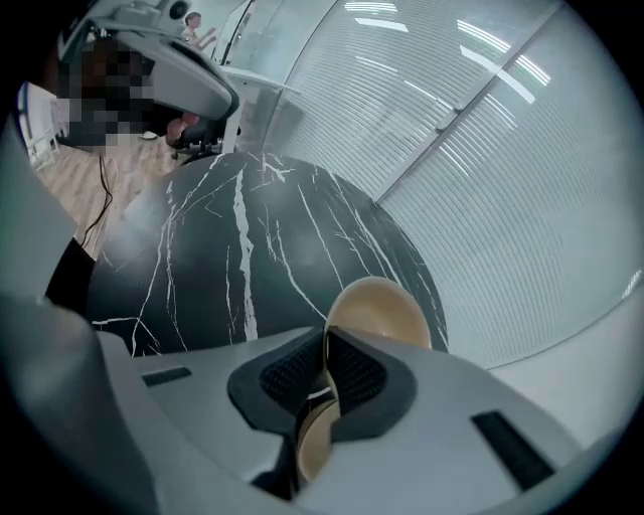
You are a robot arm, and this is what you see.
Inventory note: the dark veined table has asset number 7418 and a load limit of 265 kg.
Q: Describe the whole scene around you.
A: I am looking down at a dark table with white veining, with a beige rounded object at my gripper's black fingers. On the right is a large glass wall with horizontal blinds and reflections of ceiling lights. In the background there is a wood-look floor, a person and some grey and white equipment.
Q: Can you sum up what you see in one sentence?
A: My gripper is at a beige, bowl-like object over a black table with white marble-like veins, beside a glass wall with blinds.
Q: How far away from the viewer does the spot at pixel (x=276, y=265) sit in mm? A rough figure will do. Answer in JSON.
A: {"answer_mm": 221}
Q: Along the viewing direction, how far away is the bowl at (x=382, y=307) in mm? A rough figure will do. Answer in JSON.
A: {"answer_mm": 147}
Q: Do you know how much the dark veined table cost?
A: No, I can't tell its price.
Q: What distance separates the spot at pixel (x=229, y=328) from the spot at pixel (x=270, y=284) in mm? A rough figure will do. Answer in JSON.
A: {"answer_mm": 77}
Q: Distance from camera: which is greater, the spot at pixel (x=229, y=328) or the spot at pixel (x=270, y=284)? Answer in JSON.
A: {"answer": "spot at pixel (x=270, y=284)"}
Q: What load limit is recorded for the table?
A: The table's recorded load limit is 265 kg.
